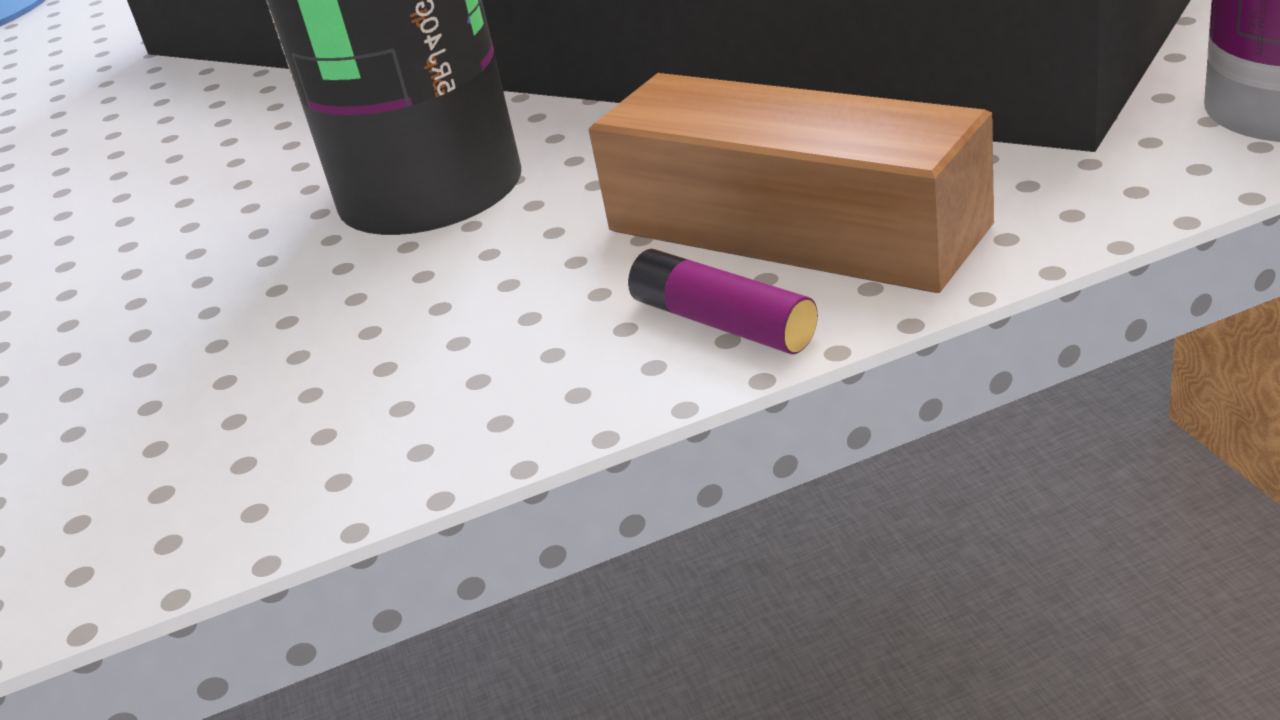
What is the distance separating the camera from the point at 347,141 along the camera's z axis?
1.300 ft

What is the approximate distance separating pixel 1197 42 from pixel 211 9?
1.206 feet

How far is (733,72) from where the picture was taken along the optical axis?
43.1 cm

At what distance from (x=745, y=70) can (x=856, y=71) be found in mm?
38

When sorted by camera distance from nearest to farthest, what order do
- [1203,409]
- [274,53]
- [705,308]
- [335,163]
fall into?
[705,308] < [335,163] < [274,53] < [1203,409]

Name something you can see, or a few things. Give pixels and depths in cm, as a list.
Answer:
- block [800,177]: 34.0 cm

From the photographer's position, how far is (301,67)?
0.389 m

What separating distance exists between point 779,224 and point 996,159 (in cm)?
7.8

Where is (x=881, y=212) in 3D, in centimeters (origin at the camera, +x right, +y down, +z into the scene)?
(5.9, -3.6, 33.3)

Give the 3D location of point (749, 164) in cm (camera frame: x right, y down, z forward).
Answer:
(2.8, -5.0, 34.7)

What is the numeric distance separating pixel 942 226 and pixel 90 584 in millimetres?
212

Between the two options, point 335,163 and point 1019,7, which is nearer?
point 1019,7

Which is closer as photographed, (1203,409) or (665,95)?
(665,95)

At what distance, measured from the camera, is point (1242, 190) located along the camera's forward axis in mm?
354

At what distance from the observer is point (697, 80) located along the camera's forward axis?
0.383 m

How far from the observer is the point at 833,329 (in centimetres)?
33.4

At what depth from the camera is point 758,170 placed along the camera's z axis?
347 millimetres

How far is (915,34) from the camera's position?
0.391m
